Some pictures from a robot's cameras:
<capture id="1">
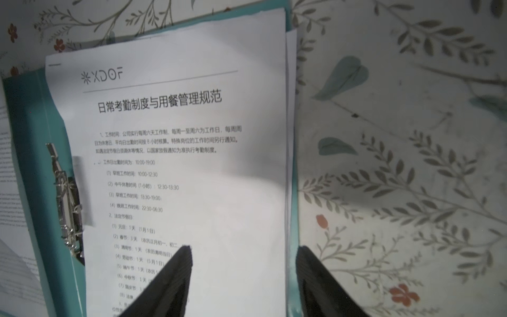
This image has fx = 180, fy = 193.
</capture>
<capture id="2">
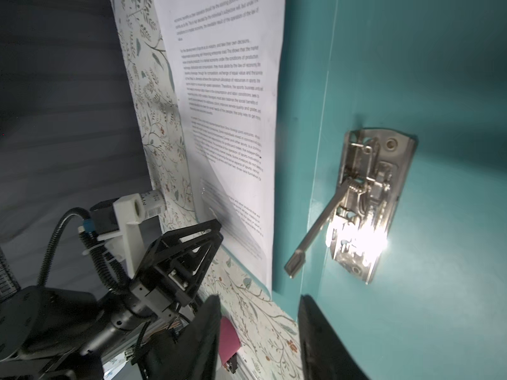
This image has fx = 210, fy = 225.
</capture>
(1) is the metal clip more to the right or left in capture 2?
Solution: right
